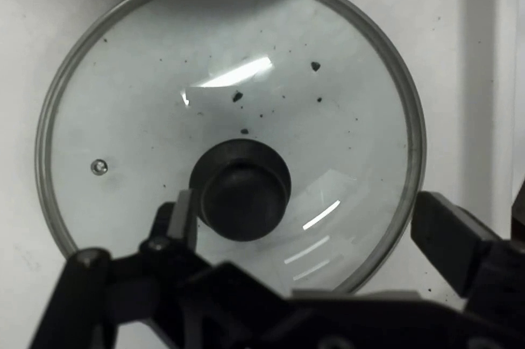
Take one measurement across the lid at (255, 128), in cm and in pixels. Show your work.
Actual size: about 25.3 cm
Opposite edges: (48, 91), (424, 159)
Apparent size = sqrt((424 - 48)^2 + (159 - 91)^2) = 382 px
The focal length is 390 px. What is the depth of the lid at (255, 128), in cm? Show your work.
Depth = focal length * actual size / apparent size = 390 * 25.3 / 382 = 25.8 cm
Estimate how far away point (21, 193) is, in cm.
26.4
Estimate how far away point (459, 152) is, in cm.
27.5
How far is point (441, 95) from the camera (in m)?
0.26
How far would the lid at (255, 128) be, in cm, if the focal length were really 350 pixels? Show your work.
Depth = focal length * actual size / apparent size = 350 * 25.3 / 382 = 23.2 cm
